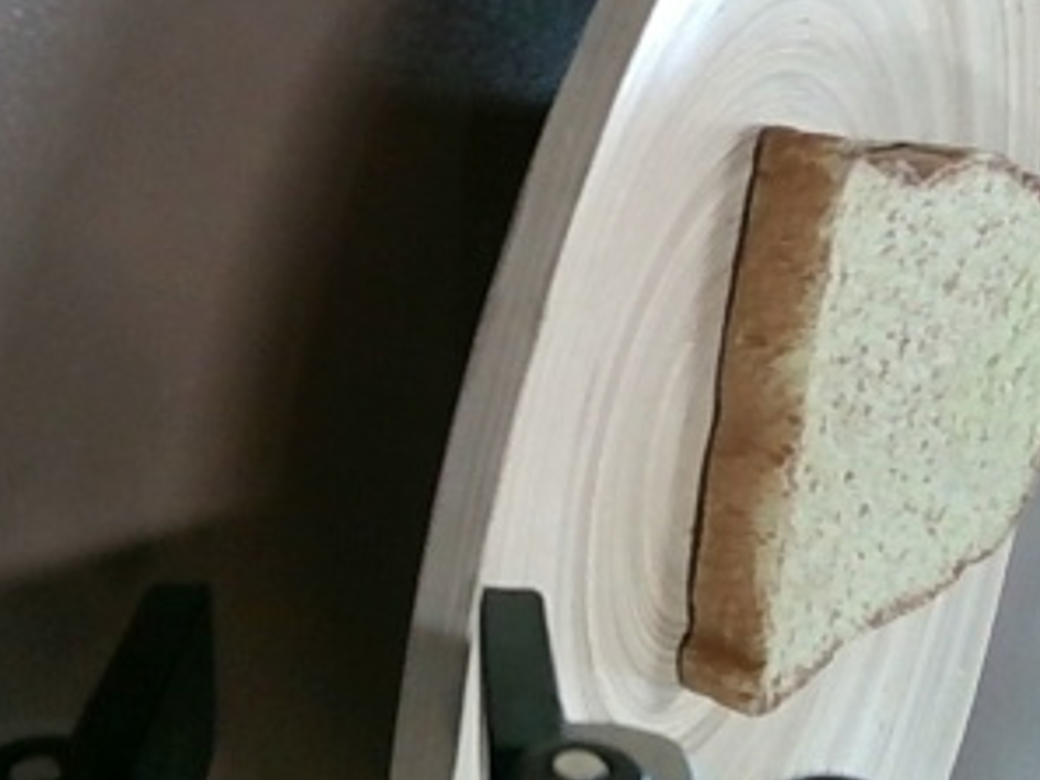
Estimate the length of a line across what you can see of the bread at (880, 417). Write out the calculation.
True size ≈ 11.0 cm
Opposite edges: (845, 643), (922, 149)
Size in the image = √((922 - 845)² + (643 - 149)²) = 500 px
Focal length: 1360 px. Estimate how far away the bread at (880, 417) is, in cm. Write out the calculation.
Distance = focal length × true size / size in the image = 1360 × 11.0 / 500 = 29.9 cm
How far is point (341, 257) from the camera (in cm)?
19.0
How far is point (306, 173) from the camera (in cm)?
18.1
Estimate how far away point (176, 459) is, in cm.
16.9
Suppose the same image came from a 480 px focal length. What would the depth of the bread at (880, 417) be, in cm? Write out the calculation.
Distance = focal length × true size / size in the image = 480 × 11.0 / 500 = 10.6 cm
